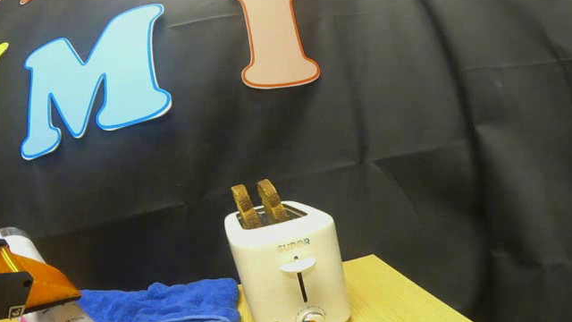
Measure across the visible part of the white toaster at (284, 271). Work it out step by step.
Physical size ≈ 11.6 cm
Opposite edges: (240, 282), (340, 259)
Size in pixels = sqrt((340 - 240)^2 + (282 - 259)^2) = 103 px
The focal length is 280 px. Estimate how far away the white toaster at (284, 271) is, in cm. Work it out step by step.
Depth = focal length * physical size / size in pixels = 280 * 11.6 / 103 = 31.5 cm
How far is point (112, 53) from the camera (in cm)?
40.2
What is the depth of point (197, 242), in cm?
50.3
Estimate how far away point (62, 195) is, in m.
0.416
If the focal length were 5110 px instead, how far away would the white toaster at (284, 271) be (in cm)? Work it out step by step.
Depth = focal length * physical size / size in pixels = 5110 * 11.6 / 103 = 575.5 cm
